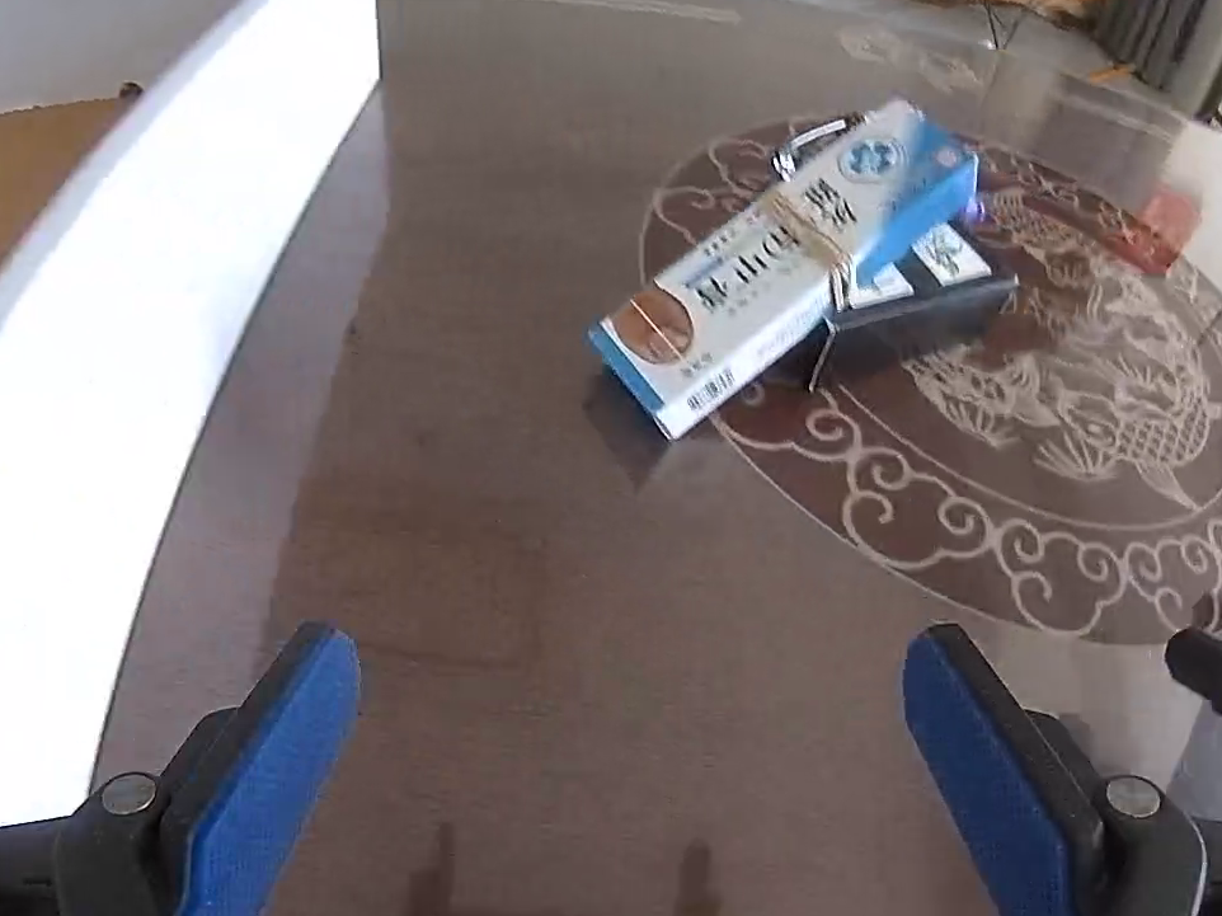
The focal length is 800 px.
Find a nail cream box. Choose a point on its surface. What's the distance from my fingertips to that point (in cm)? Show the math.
Where the fingertips would meet: at (626, 619), depth: about 13.1 cm
Nail cream box: at (772, 272), depth: about 28.6 cm
Forward = object depth - fingertip depth = 28.6 - 13.1 = 15.5 cm
Right of the fingertips: about 5.3 cm
Down from the fingertips: about -8.6 cm
Distance = sqrt(forward^2 + right^2 + down^2) = sqrt(15.5^2 + 5.3^2 + (-8.6)^2) = 18.5 cm
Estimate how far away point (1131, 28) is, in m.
2.62
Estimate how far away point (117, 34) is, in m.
0.38
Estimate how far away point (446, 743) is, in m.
0.21
